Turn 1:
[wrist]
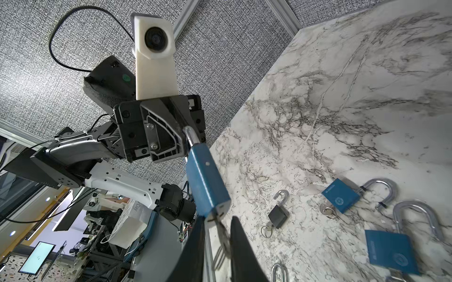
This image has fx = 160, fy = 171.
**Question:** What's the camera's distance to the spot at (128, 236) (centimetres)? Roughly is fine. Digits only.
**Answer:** 85

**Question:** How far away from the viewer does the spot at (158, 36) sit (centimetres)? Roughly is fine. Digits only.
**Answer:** 15

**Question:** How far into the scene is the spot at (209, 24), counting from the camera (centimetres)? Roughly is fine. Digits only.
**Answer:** 65

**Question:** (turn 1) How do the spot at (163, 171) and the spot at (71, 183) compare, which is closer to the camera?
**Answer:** spot at (71, 183)

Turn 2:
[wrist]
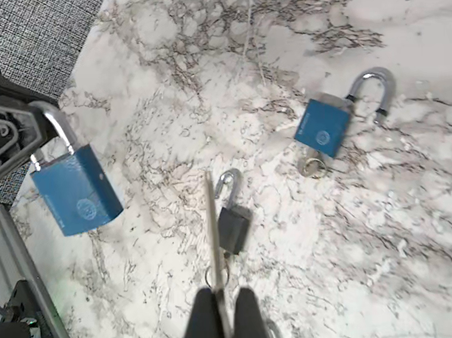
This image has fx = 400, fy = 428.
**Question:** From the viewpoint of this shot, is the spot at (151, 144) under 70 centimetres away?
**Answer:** Yep.

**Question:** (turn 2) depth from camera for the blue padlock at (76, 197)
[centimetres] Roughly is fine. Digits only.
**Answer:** 19

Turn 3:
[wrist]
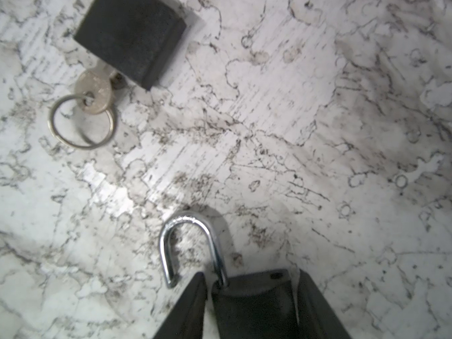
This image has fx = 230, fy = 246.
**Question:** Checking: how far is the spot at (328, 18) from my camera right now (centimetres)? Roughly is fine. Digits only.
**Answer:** 8

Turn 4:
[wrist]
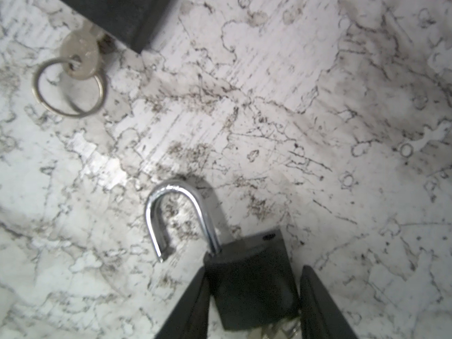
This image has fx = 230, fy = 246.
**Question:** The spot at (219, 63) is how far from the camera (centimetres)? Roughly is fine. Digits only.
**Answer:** 9

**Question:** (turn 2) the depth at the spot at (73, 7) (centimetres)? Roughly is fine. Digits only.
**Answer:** 72

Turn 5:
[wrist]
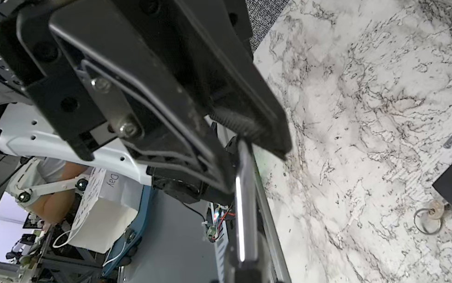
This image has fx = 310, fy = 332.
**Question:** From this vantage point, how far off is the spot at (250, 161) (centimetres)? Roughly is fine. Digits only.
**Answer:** 9

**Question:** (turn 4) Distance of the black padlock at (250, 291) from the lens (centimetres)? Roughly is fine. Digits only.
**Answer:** 9

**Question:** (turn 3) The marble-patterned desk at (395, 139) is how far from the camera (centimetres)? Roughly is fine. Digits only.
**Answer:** 9

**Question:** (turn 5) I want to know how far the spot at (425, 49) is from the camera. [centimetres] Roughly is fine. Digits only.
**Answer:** 30

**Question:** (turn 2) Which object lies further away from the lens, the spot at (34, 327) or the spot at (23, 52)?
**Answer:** spot at (23, 52)

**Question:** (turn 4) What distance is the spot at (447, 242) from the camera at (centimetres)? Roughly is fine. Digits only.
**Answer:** 9

